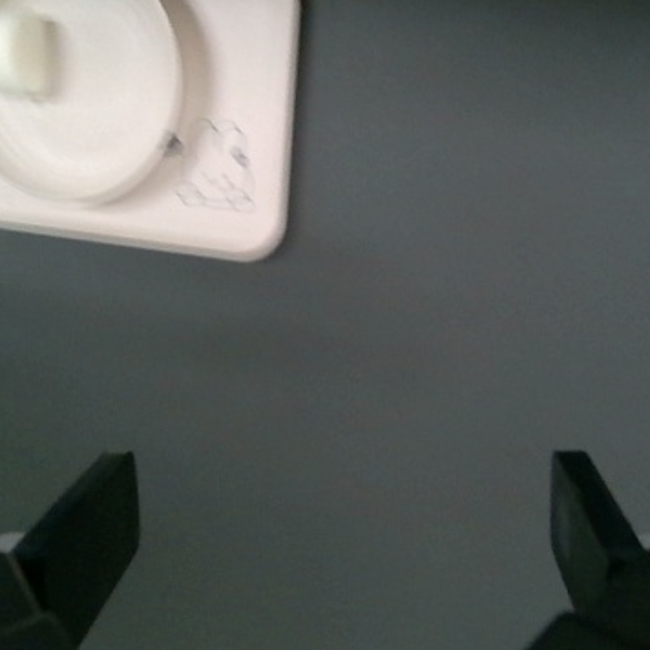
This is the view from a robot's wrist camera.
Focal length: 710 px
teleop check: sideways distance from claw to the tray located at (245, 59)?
8.3 cm left
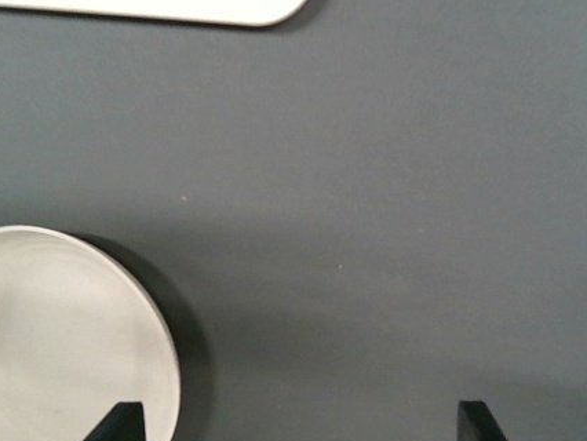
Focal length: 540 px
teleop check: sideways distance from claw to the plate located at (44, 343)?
19.0 cm left
